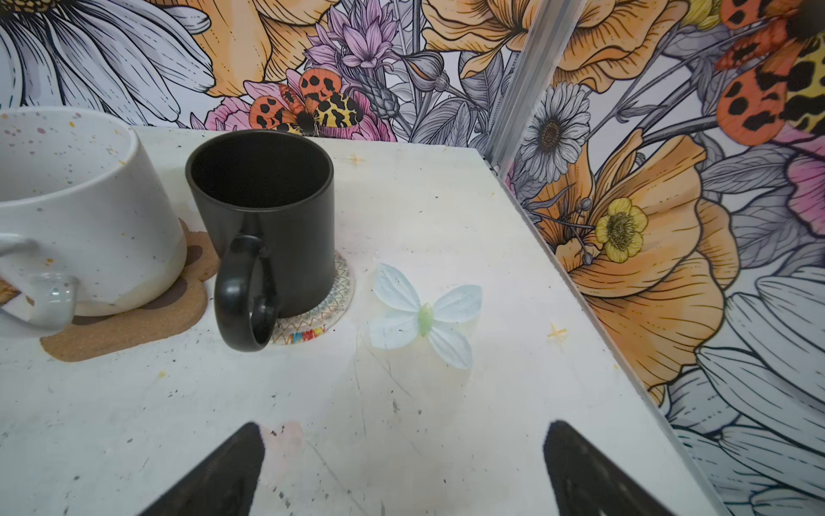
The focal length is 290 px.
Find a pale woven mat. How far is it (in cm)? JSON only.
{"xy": [342, 290], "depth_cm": 24.4}
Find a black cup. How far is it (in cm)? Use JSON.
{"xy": [276, 232], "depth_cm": 15.9}
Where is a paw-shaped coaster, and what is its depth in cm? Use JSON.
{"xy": [133, 328], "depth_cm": 19.7}
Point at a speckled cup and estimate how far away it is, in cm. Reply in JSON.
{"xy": [75, 214], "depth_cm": 14.0}
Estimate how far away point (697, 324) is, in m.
0.258
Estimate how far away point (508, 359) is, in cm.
24.0
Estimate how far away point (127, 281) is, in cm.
17.8
